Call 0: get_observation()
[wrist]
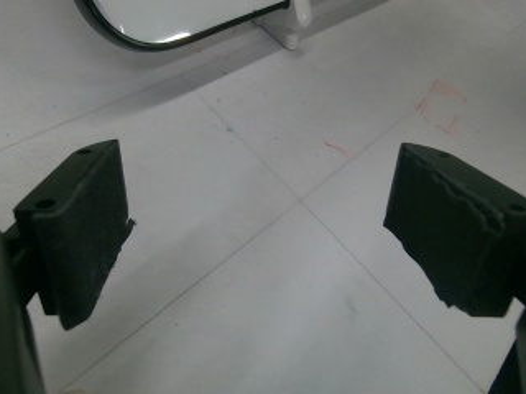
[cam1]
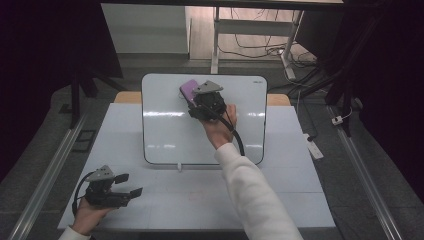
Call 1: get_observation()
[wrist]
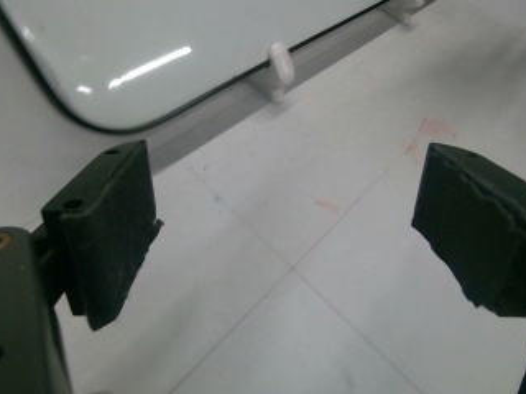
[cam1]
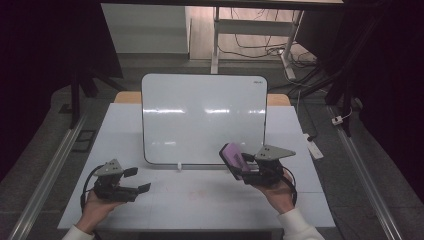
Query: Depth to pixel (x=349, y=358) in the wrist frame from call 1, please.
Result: about 14.9 cm
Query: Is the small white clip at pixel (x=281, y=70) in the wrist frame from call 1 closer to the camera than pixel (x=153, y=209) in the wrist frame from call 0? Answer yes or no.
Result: no
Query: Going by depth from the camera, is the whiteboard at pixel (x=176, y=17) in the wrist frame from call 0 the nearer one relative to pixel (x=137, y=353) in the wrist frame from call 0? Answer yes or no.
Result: no
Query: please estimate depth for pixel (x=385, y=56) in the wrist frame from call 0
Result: about 25.1 cm
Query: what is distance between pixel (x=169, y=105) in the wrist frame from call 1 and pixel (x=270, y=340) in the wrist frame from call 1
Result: about 11.3 cm
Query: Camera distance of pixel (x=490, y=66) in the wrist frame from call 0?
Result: about 28.4 cm
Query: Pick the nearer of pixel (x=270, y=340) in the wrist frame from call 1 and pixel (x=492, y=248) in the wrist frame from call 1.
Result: pixel (x=492, y=248) in the wrist frame from call 1
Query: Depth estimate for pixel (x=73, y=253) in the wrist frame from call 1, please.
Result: about 7.2 cm
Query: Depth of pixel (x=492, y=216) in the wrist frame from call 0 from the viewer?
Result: about 7.3 cm
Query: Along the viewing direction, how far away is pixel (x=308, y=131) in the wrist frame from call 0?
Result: about 19.4 cm
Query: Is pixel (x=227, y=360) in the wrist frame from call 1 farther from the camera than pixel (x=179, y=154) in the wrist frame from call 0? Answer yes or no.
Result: no
